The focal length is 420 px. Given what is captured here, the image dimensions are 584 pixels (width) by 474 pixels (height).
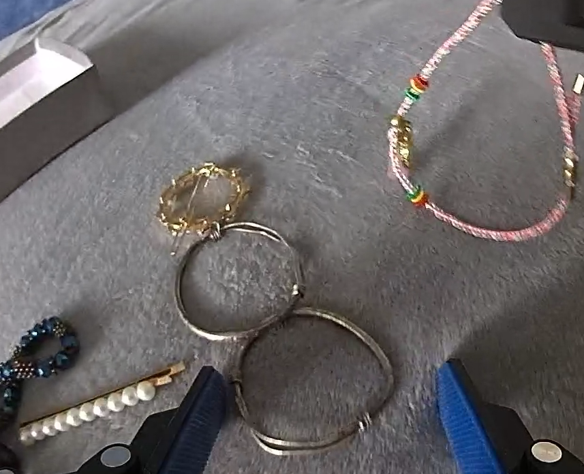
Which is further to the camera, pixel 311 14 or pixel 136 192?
pixel 311 14

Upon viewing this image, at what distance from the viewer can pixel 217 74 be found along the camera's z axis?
25.1cm

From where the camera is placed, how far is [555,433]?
8.9cm

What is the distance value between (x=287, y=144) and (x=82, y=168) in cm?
11.3

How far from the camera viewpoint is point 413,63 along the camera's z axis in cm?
23.1

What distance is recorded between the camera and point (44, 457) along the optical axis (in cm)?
10.7

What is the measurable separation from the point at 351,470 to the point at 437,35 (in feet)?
0.90

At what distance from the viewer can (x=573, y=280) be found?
0.12 m

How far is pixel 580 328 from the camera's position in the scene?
10.7 cm

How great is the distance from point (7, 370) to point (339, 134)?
6.77 inches

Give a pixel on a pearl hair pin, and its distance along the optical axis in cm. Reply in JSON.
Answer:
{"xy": [95, 411], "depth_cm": 11.5}

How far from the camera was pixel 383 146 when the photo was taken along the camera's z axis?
0.18 meters

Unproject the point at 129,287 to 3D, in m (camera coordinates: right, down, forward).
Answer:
(-0.062, 0.018, 0.149)

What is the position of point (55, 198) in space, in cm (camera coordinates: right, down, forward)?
(-12.4, -2.2, 19.5)

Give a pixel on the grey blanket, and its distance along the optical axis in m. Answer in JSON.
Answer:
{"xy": [572, 363], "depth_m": 0.101}

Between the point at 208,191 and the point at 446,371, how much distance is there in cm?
12.0

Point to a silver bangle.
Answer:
[306,445]

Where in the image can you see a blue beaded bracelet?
[20,376]

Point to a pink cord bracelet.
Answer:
[497, 227]

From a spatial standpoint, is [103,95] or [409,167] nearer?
[409,167]

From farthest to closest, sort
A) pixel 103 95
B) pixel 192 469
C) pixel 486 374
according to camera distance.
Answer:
pixel 103 95, pixel 486 374, pixel 192 469

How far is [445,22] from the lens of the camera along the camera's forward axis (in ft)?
0.90
